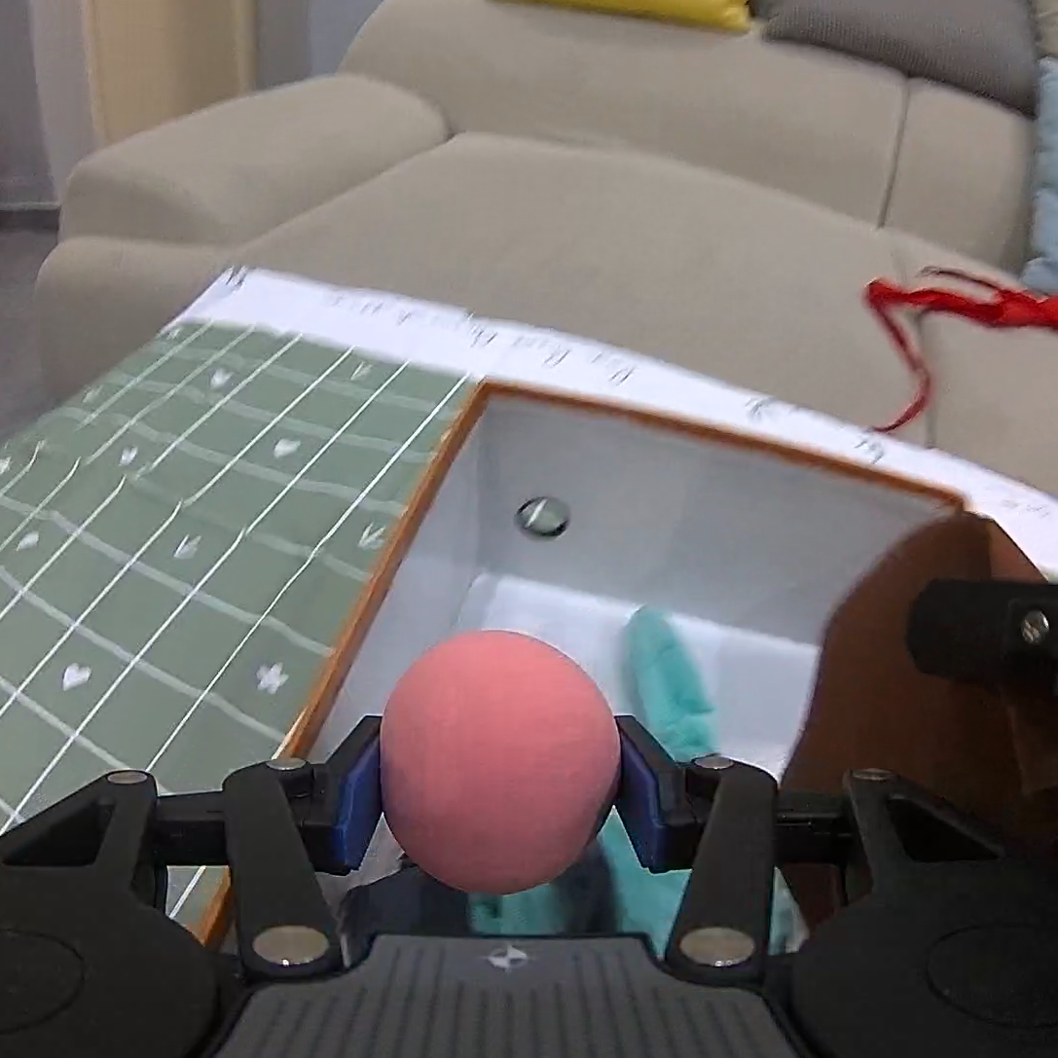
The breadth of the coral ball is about 4 cm.
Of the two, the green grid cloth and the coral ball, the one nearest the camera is the coral ball.
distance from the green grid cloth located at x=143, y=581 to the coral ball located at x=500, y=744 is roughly 30 cm
